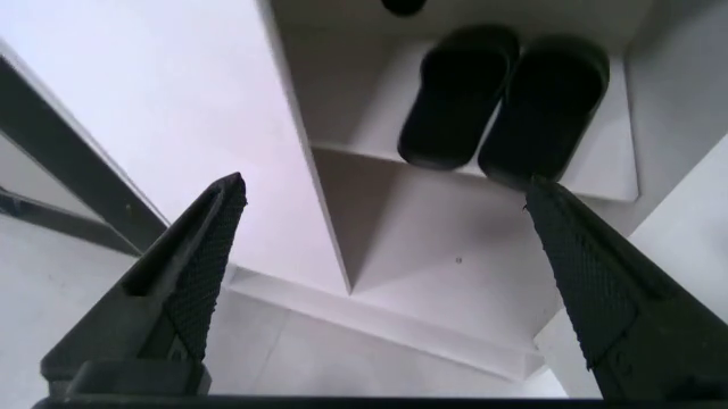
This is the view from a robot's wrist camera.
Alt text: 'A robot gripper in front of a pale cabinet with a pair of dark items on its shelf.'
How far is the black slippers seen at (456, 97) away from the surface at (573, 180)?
Estimated: 0.125 meters.
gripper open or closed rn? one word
Open
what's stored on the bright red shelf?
The shelf is white, not red; two black slipper-like items are on it.
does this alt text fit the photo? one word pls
Yes
